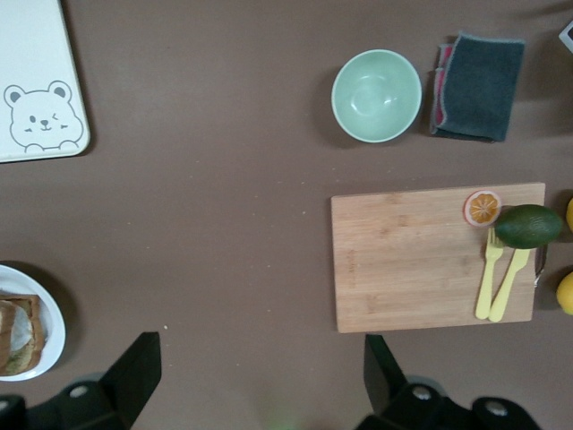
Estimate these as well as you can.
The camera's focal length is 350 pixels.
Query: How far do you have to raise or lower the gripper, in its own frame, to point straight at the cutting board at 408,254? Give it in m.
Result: 0.048 m down.
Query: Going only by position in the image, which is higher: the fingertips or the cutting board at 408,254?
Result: The cutting board at 408,254.
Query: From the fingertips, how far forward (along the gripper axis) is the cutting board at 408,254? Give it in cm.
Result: About 39.0 cm.
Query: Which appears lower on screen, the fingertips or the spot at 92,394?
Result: The spot at 92,394.
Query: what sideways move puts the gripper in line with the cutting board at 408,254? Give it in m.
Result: 0.208 m to the right.
